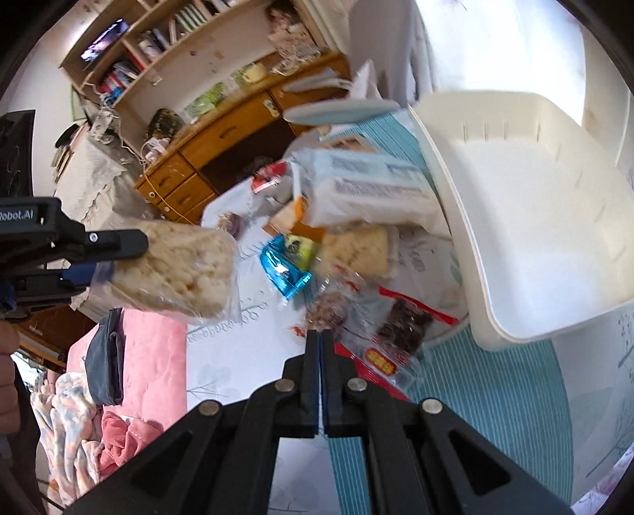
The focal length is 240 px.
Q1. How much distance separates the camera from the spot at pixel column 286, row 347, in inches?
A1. 10.2

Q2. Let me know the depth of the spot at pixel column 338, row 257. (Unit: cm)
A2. 25.1

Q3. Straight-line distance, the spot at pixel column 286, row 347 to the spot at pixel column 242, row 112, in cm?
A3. 100.6

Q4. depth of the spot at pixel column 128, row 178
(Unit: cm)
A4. 100.3

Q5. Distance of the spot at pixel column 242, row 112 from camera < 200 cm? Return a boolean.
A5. true

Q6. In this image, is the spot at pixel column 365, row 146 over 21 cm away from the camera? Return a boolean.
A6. true

